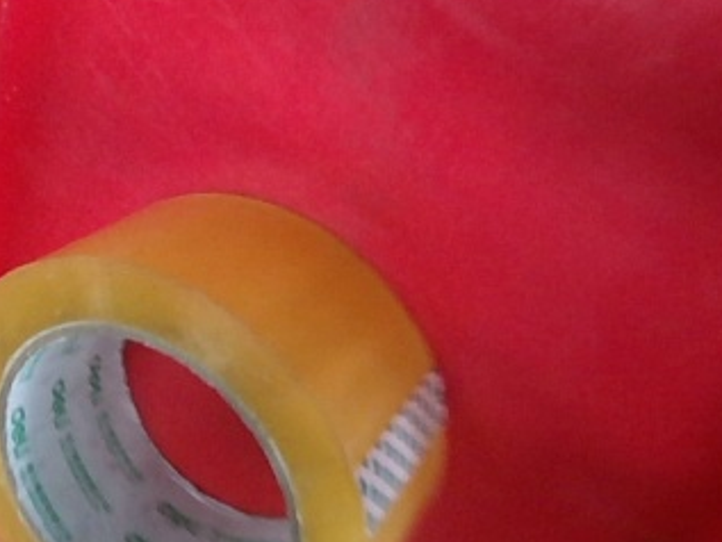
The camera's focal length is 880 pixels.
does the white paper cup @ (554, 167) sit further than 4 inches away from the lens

I can't answer that: there isn't a white paper cup in the photo.

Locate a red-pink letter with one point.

I don't see the red-pink letter anywhere in the frame.

Where in the image do you see the tape, and how far from the camera (in inches)?

(201, 440), 10 inches

